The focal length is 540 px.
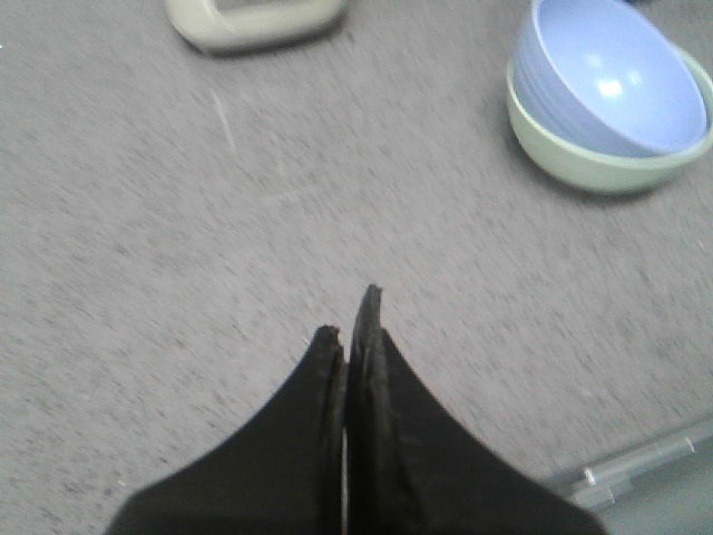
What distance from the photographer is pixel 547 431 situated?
0.950ft

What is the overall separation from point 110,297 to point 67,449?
90 millimetres

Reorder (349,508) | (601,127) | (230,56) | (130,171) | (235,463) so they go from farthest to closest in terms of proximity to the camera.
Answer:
1. (230,56)
2. (130,171)
3. (601,127)
4. (349,508)
5. (235,463)

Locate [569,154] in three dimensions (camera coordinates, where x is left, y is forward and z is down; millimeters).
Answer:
(-130, 336, -54)

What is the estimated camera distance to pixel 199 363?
0.31 metres

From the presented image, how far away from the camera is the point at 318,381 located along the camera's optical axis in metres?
0.10

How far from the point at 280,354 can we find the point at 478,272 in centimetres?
13.3

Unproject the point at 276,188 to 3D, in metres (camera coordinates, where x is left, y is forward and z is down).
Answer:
(0.057, 0.386, -0.038)

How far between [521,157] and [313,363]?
334mm

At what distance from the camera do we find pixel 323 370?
0.327ft

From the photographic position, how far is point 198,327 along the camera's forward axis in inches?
12.83

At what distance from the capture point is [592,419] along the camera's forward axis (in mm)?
293

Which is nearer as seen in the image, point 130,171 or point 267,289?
point 267,289

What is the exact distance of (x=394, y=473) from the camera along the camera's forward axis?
69 mm

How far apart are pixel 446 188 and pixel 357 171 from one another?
6.5 centimetres

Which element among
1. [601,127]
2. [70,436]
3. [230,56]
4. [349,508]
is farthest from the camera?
[230,56]

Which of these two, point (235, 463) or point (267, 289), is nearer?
point (235, 463)

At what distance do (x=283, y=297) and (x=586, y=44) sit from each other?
29.2cm

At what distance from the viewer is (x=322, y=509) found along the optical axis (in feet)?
0.21

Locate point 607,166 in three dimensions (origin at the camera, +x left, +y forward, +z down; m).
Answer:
(-0.151, 0.331, -0.046)

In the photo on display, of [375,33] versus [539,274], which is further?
[375,33]

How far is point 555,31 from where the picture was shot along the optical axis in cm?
39.4

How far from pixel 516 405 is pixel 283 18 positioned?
13.18 inches
